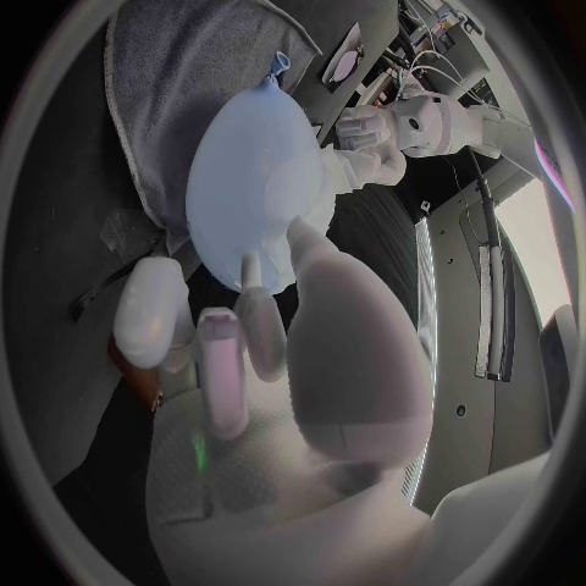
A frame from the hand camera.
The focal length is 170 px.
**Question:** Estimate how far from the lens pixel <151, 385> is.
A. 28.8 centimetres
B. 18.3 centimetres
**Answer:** B

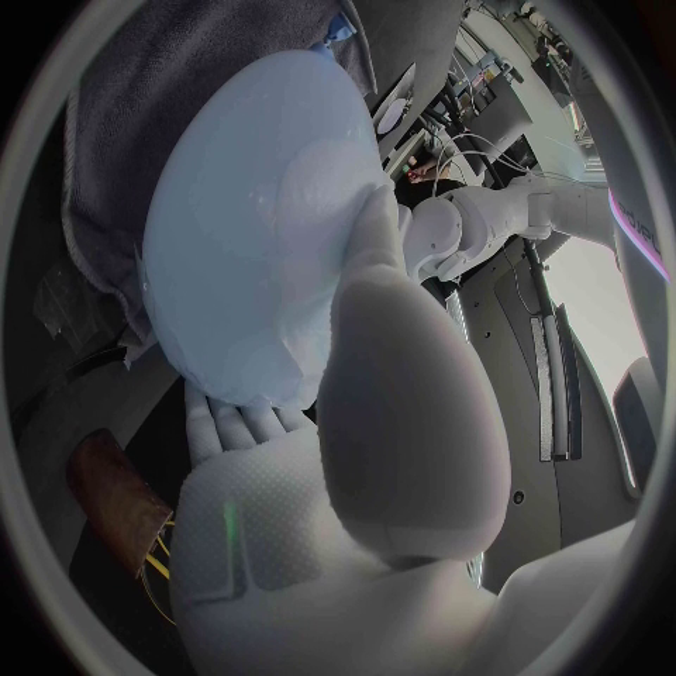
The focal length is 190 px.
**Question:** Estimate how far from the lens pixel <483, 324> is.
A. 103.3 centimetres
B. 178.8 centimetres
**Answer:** B

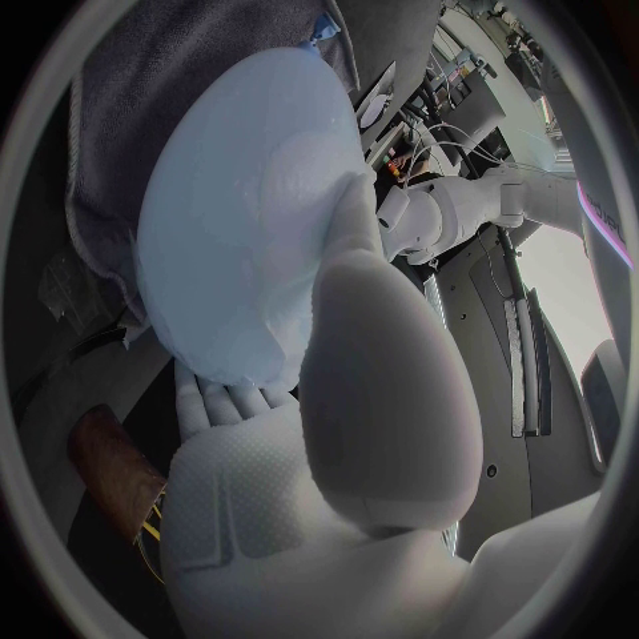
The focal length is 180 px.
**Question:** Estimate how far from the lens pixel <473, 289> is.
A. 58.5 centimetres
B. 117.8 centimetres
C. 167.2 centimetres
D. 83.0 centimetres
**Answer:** C

